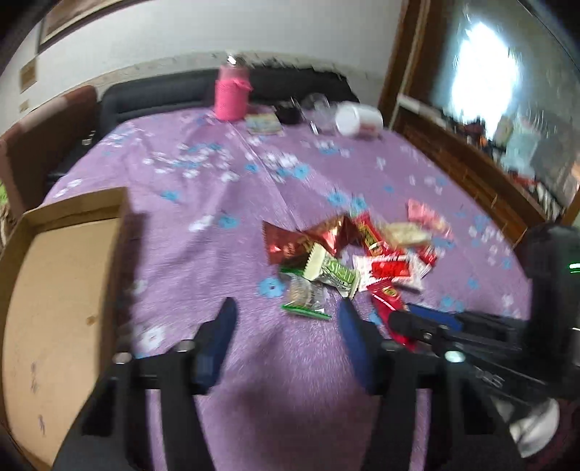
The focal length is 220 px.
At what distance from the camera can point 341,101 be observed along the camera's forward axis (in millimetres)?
1299

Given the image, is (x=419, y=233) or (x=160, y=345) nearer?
(x=160, y=345)

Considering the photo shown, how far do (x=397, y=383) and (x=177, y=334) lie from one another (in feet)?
0.495

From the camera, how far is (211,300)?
17.0cm

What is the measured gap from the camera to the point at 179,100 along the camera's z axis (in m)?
1.051

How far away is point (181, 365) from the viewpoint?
66mm

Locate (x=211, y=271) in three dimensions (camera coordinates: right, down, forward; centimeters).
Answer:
(-6.8, 2.4, 18.9)

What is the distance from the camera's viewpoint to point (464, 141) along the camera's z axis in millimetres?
720

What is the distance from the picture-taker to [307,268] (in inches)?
7.07

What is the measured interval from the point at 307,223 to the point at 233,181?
0.115 meters

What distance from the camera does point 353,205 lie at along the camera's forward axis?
0.920ft

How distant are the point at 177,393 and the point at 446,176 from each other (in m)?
0.612

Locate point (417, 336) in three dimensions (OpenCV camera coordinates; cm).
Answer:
(9.3, 6.7, 13.0)

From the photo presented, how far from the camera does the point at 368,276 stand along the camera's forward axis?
0.658ft

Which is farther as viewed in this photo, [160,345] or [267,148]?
[267,148]

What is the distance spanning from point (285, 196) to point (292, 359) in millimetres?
196

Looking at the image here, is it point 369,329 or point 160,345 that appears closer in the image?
point 369,329

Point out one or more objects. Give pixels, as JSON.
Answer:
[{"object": "open cardboard tray", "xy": [62, 290]}]
